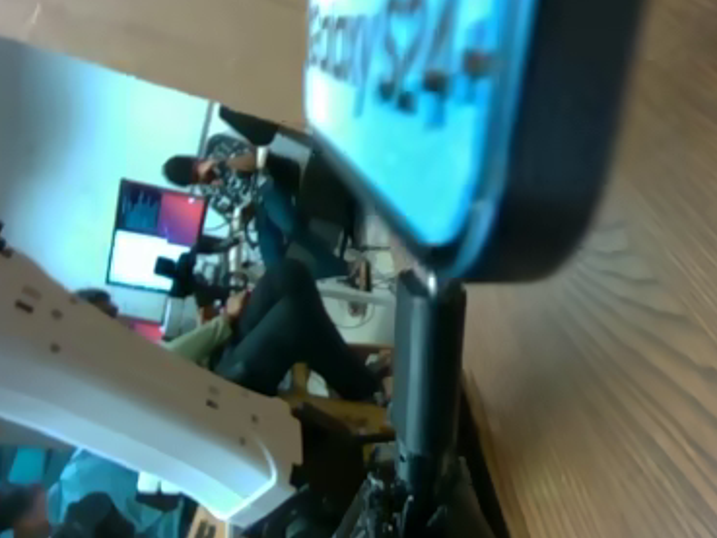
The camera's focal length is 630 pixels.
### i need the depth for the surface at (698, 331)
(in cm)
29.6 centimetres.

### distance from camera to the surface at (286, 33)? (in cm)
81.5 centimetres.

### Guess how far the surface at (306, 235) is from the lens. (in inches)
137.9 inches.

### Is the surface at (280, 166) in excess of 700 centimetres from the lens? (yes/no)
No.

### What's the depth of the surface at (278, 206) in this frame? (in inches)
138.6 inches.

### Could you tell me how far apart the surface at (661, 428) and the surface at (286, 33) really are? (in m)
0.679 metres.

